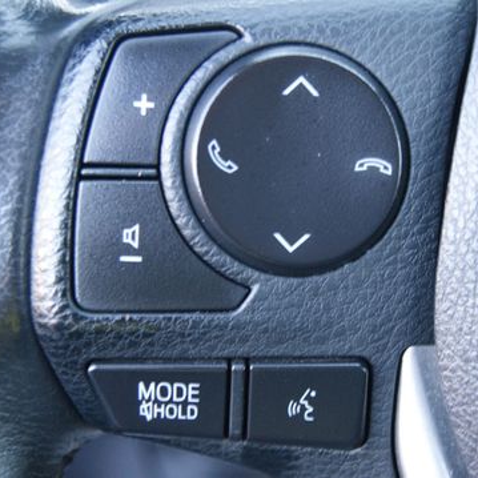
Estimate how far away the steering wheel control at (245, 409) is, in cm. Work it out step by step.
Opposite edges: (101, 402), (368, 402)
True span ≈ 4.8 cm
Span in the image = 368 − 101 = 267 px
Focal length ≈ 1010 px
Distance = focal length × true span / span in the image = 1010 × 4.8 / 267 = 18.2 cm
